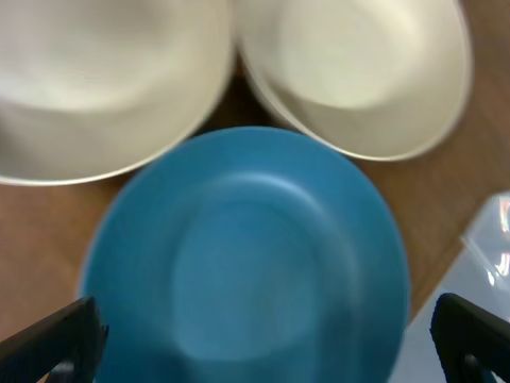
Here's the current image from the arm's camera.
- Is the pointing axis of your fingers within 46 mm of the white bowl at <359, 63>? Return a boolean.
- false
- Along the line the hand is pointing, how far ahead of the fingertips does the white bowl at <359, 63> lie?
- approx. 256 mm
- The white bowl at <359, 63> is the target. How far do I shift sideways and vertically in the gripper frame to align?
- 78 mm to the right, 40 mm up
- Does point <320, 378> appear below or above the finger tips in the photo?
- below
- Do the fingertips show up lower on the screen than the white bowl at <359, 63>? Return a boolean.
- true
